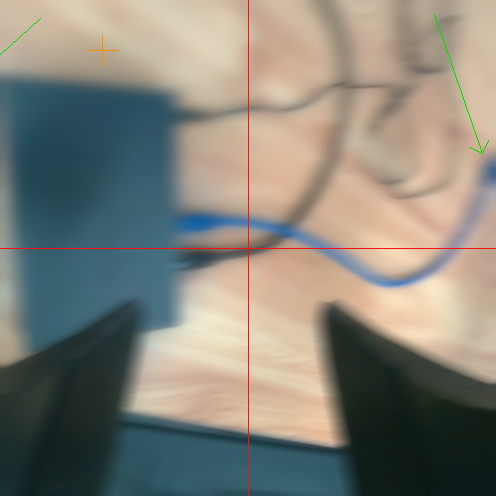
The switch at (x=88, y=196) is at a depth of 23.9 cm.
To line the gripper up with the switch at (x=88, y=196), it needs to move 8.6 cm left.
